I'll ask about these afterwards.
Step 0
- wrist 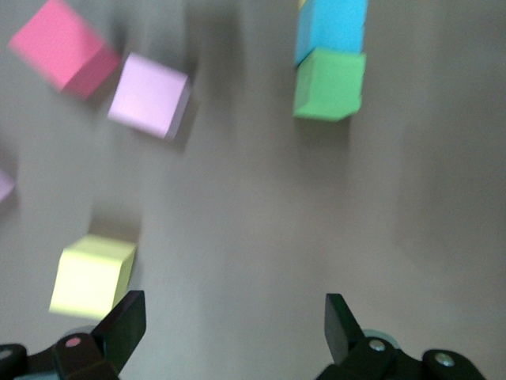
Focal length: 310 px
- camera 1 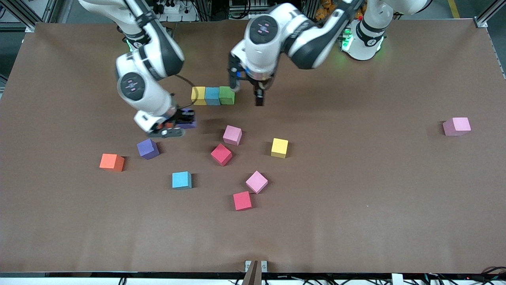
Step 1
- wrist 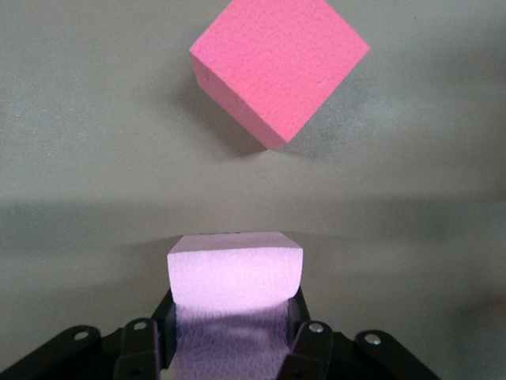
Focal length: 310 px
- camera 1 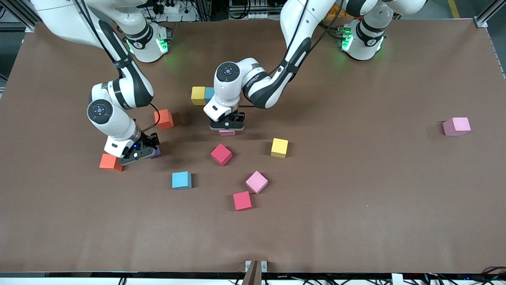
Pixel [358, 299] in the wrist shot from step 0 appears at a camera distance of 429 millimetres.
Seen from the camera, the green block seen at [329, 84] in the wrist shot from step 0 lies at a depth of 328 millimetres.
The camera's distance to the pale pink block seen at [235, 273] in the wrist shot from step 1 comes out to 135 millimetres.
